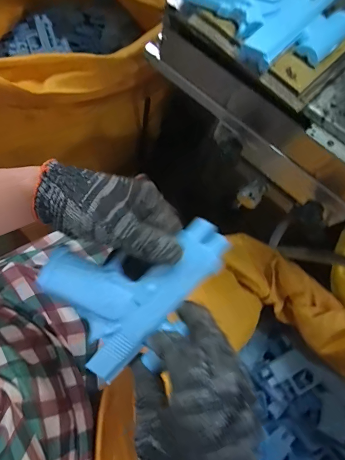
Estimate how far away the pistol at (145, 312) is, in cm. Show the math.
Edge pixels: (88, 341), (225, 238)
Physical span: about 14.1 cm
Apparent span = sqrt((225 - 88)^2 + (341 - 238)^2) = 171 px
Focal length: about 330 px
Distance from the camera = focal length * physical span / apparent span = 330 * 14.1 / 171 = 27.2 cm
